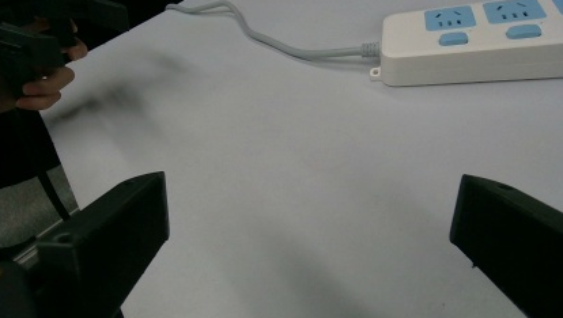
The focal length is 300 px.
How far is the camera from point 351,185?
19.2 cm

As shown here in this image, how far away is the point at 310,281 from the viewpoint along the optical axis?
0.160 meters

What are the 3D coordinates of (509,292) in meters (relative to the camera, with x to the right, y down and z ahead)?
(0.057, 0.033, 0.074)

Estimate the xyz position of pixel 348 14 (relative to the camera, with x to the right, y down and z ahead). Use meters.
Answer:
(0.078, -0.167, 0.340)

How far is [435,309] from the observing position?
13.7cm

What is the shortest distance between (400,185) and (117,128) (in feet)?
0.927

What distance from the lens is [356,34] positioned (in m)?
0.307

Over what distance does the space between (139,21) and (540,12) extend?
1.946 ft

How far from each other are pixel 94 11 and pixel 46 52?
10.3 centimetres

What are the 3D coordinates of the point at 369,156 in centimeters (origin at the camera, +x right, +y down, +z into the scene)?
(6.0, -0.1, 20.3)

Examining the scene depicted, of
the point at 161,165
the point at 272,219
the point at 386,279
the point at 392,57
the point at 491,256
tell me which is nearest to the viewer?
the point at 491,256

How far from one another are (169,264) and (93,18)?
10.21 inches

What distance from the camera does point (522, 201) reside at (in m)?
0.073

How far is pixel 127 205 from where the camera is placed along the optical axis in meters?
0.071

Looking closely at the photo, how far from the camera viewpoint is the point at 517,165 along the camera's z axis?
17.1cm

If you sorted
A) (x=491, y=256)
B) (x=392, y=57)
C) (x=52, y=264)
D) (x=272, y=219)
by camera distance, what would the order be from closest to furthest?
1. (x=52, y=264)
2. (x=491, y=256)
3. (x=272, y=219)
4. (x=392, y=57)

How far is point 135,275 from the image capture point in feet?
0.242

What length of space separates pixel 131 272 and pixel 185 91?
279 mm

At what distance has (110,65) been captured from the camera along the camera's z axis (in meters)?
0.424

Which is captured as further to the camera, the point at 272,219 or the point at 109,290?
the point at 272,219

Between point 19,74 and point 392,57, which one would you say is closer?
point 392,57

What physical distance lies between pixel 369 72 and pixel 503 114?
0.349 feet

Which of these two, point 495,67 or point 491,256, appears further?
point 495,67
